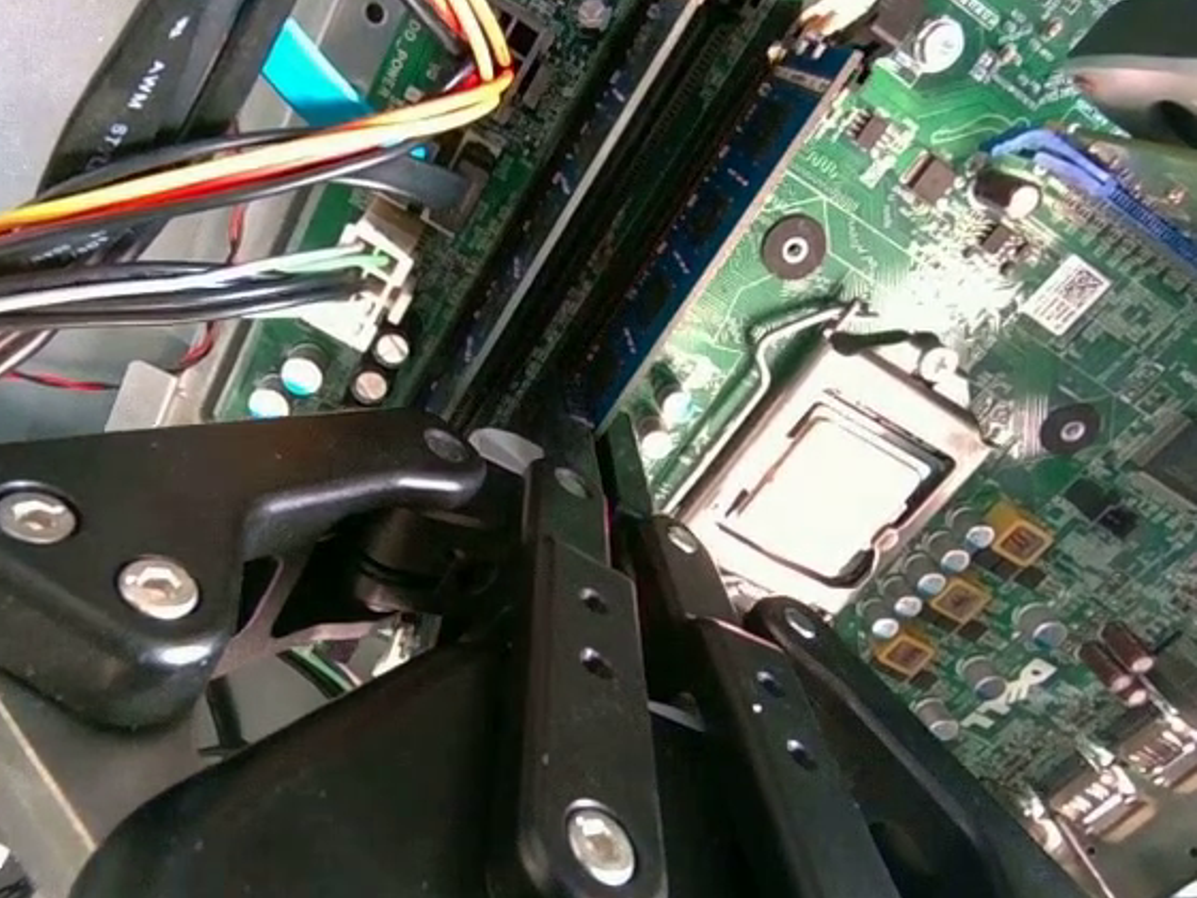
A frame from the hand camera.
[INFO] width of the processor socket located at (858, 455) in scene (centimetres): 5.7
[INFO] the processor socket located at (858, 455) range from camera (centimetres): 17.2
